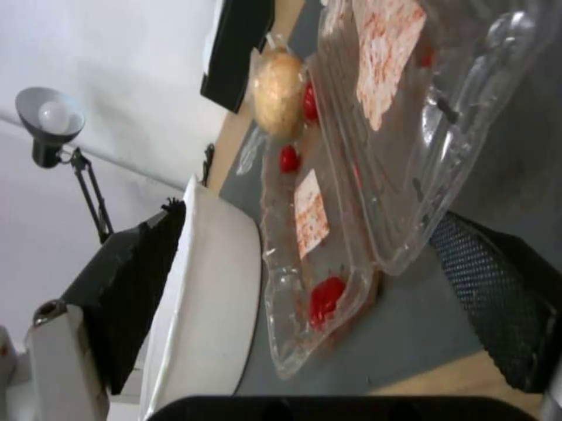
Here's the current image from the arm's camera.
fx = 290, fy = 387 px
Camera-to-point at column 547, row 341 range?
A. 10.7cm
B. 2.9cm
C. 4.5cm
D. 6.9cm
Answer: D.
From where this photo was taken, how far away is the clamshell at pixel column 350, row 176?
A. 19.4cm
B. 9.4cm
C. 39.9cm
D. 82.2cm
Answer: A.
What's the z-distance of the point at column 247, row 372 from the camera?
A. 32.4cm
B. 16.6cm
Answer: A.
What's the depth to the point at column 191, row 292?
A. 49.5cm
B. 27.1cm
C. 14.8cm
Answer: B.
